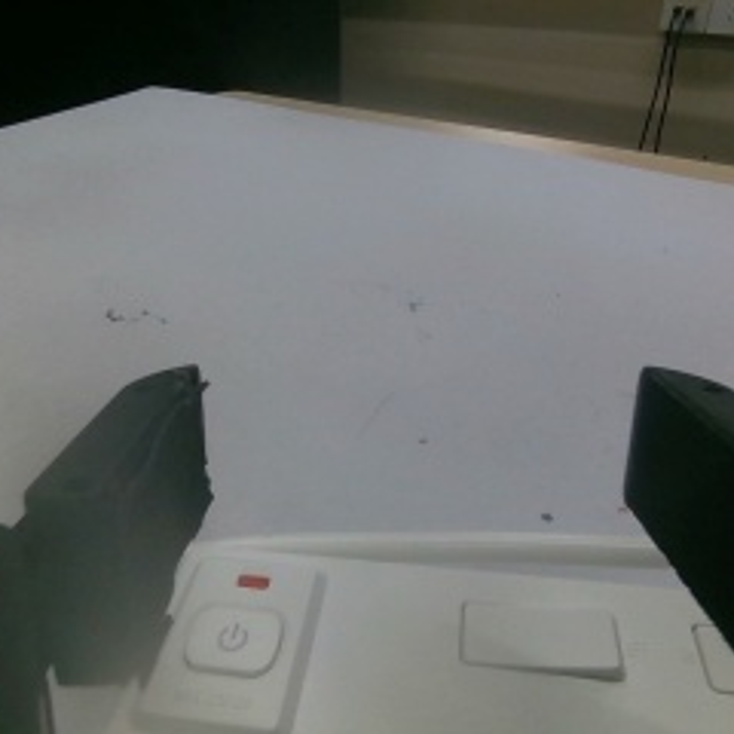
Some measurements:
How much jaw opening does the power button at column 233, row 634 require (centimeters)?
1.2
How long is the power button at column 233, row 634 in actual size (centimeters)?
1.8
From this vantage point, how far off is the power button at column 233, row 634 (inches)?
5.0
